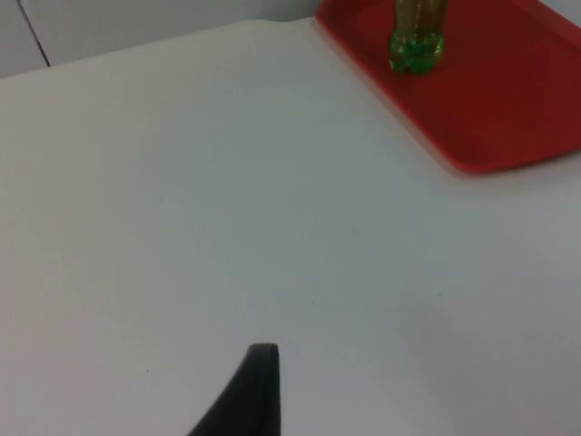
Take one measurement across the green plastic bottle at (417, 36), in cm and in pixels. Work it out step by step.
Actual size ≈ 5.8 cm
Opposite edges: (392, 34), (443, 38)
Apparent size = sqrt((443 - 392)^2 + (38 - 34)^2) = 51 px
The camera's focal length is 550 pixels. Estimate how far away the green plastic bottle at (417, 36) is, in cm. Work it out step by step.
Distance from the camera = focal length * actual size / apparent size = 550 * 5.8 / 51 = 62.5 cm
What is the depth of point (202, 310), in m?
0.46
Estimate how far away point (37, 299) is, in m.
0.48
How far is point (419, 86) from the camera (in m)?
0.63
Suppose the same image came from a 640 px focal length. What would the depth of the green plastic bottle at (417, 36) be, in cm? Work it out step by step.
Distance from the camera = focal length * actual size / apparent size = 640 * 5.8 / 51 = 72.8 cm
